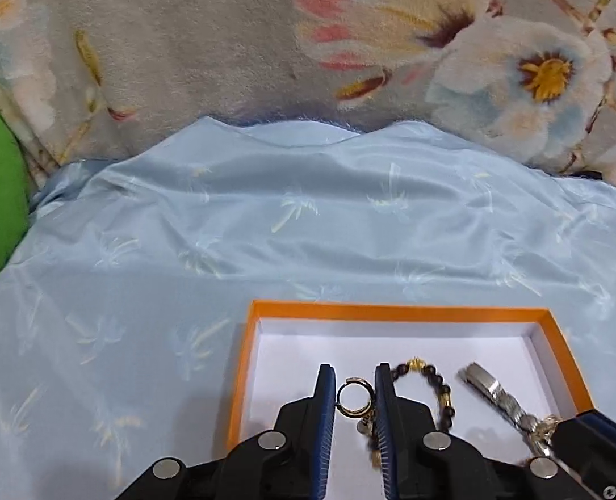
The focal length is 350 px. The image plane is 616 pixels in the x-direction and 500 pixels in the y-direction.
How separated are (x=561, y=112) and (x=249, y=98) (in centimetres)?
34.7

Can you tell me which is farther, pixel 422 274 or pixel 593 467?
pixel 422 274

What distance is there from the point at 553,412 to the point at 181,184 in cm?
35.7

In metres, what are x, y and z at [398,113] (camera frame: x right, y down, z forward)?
(0.092, -0.146, 0.341)

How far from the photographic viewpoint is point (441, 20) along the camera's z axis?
0.836 ft

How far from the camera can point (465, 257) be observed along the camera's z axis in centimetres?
27.1

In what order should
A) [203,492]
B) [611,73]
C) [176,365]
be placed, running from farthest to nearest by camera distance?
[611,73] → [176,365] → [203,492]

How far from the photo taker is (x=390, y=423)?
0.273 ft

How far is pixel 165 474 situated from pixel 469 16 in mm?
372

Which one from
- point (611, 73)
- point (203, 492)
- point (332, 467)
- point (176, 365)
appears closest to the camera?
point (203, 492)

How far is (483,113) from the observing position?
1.066ft

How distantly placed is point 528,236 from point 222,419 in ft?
0.95

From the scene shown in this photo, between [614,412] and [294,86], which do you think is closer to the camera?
[614,412]

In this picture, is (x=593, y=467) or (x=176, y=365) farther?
(x=176, y=365)

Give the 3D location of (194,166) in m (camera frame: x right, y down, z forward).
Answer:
(-0.107, -0.079, 0.310)

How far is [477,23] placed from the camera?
0.822ft

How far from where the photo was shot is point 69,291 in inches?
9.28

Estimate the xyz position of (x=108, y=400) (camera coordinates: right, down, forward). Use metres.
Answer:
(-0.129, 0.089, 0.178)

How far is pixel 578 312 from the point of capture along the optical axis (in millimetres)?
229

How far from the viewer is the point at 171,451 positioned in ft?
0.52

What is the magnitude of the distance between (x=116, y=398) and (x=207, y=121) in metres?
0.27

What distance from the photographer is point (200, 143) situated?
12.52 inches

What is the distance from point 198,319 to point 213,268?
0.05 metres
